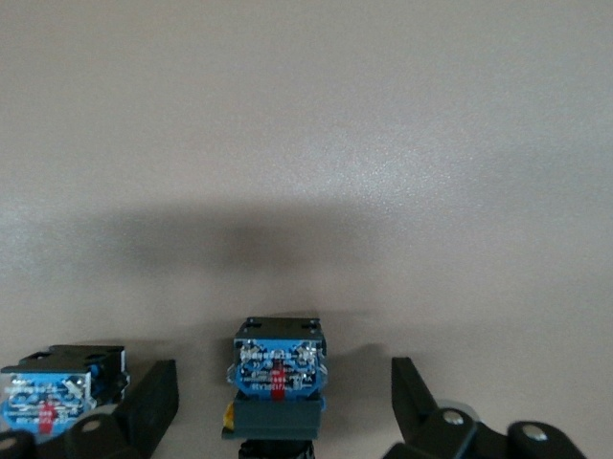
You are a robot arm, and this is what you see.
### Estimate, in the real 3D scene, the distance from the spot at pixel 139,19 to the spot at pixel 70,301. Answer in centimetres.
Estimated: 12.7 centimeters.

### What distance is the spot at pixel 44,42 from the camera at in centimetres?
I'd estimate 15.8 centimeters.

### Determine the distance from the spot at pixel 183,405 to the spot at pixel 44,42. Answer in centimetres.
Straight line: 17.1 centimeters.

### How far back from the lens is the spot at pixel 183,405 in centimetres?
Around 16.8 centimeters.

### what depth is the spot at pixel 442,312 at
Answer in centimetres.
About 16.6 centimeters from the camera.

